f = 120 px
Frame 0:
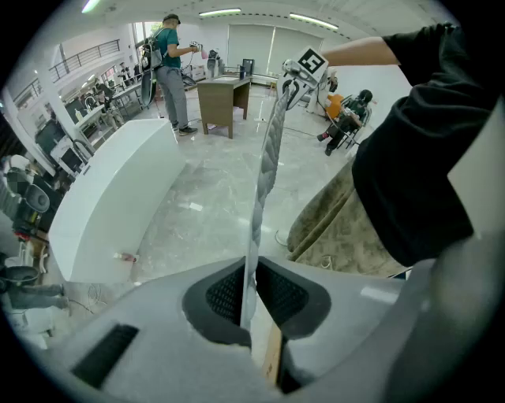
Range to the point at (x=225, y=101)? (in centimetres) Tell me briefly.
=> Somewhere near 122 cm.
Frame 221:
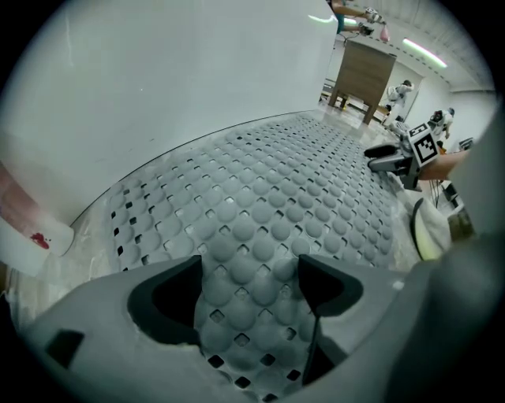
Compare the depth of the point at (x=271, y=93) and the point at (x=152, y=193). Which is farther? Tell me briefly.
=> The point at (x=271, y=93), it's more distant.
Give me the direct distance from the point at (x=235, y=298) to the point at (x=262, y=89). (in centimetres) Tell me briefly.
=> Roughly 44 cm.
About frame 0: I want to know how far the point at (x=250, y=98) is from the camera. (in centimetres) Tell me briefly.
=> Somewhere near 287 cm.
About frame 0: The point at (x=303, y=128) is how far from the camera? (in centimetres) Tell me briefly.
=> Looks like 228 cm.
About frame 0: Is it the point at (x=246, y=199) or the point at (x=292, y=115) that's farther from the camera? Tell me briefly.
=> The point at (x=292, y=115).
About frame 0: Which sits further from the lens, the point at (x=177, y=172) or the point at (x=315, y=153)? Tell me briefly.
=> The point at (x=315, y=153), by depth.
